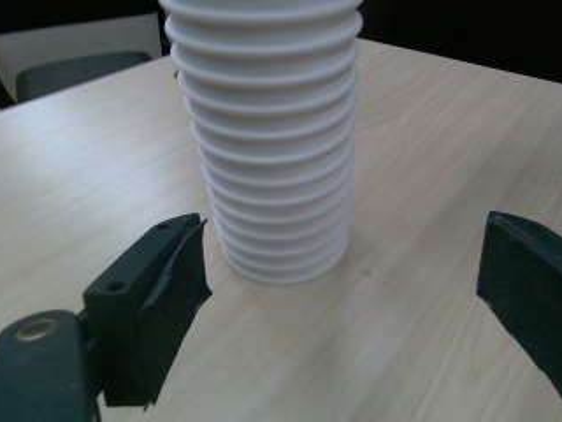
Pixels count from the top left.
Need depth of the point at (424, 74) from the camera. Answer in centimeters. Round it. 46 centimeters
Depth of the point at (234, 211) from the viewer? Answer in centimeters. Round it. 21 centimeters
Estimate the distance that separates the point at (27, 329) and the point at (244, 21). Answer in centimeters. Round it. 12 centimeters
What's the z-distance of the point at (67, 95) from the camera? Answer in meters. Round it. 0.47 meters
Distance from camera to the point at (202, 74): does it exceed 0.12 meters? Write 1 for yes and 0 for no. 1
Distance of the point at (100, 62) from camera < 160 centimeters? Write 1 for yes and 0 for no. 1
